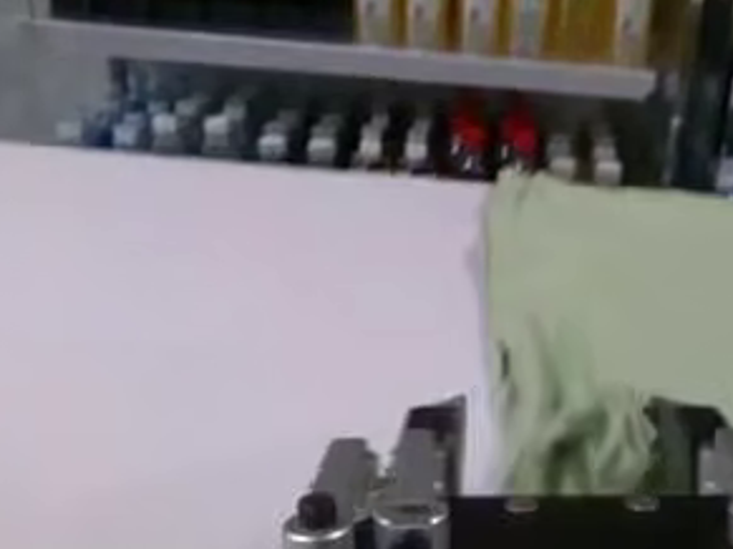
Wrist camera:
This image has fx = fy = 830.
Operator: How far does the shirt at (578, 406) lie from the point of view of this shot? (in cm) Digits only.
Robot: 31
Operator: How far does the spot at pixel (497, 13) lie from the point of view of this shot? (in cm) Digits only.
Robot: 114
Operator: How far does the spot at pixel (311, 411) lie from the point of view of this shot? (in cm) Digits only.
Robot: 31
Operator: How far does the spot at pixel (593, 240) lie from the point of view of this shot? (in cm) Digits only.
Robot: 44
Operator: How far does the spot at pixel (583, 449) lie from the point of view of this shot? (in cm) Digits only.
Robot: 29
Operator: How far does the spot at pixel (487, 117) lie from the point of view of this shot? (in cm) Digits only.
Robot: 132
